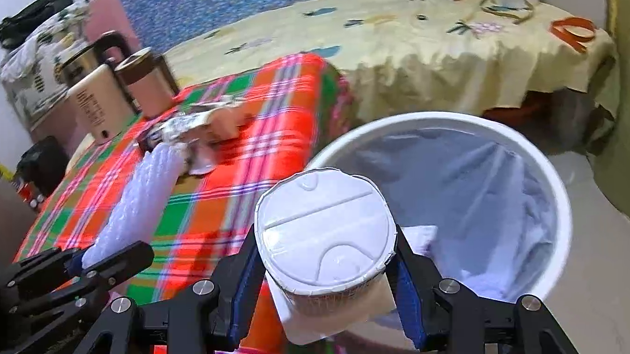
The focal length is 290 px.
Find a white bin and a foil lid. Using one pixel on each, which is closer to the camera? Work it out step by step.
White bin: pixel (558, 197), depth ~ 17.0 cm
Foil lid: pixel (325, 225), depth ~ 9.4 cm
Depths: 9.4 < 17.0
Closer: foil lid
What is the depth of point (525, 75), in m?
0.56
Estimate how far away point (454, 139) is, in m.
0.28
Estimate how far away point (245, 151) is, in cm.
32.9
